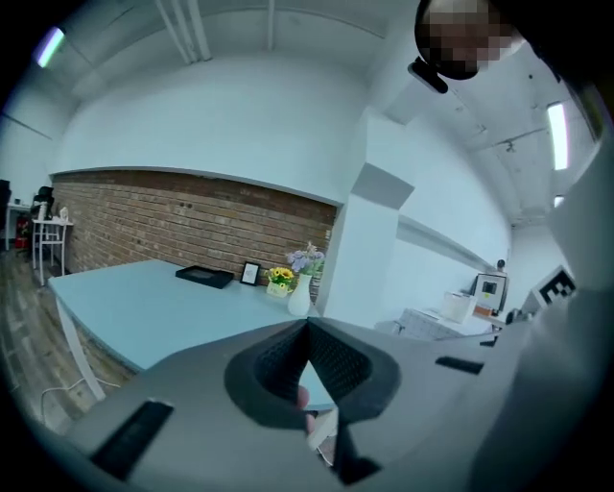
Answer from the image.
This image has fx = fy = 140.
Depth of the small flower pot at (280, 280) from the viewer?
83.5cm
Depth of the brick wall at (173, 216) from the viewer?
85.5cm
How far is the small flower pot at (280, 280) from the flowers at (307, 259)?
28.7cm
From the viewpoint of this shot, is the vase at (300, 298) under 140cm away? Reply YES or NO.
YES
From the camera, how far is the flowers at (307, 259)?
63.8cm
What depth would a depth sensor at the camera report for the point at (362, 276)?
90.8cm
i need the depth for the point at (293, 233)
102.6cm
